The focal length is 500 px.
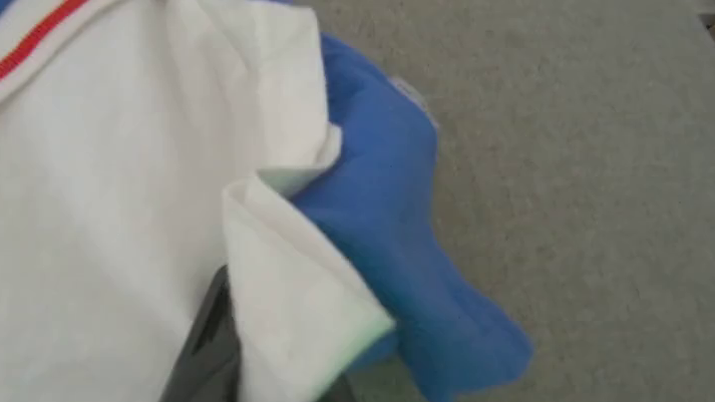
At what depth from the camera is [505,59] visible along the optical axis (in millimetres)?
216

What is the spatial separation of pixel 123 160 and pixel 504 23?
16.7 centimetres

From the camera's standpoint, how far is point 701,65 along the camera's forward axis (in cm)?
25.6

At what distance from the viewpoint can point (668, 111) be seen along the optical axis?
230 mm

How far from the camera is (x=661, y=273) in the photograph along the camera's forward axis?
0.609 feet

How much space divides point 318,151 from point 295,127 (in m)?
0.01

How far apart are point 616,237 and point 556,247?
0.03m

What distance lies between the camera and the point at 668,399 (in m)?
0.16

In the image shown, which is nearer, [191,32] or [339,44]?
[191,32]

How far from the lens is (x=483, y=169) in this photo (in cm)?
18.4

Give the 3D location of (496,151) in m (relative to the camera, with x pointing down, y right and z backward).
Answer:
(-0.017, 0.047, -0.189)

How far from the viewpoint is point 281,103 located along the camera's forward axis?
0.515 feet

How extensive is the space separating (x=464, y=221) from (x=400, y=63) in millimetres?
68

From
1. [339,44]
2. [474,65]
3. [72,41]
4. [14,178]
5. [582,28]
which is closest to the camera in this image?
[14,178]

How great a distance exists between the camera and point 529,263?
17.0 cm

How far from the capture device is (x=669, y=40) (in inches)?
10.12

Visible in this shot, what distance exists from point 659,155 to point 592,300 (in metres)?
0.08

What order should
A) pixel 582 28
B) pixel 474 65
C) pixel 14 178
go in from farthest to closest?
1. pixel 582 28
2. pixel 474 65
3. pixel 14 178

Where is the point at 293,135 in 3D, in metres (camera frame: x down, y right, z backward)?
(-0.019, -0.020, -0.150)

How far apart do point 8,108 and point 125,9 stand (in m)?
0.05

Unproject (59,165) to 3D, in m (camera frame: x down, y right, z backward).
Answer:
(-0.011, -0.087, -0.134)

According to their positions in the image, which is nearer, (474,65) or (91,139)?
(91,139)

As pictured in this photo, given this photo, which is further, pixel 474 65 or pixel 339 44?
pixel 474 65
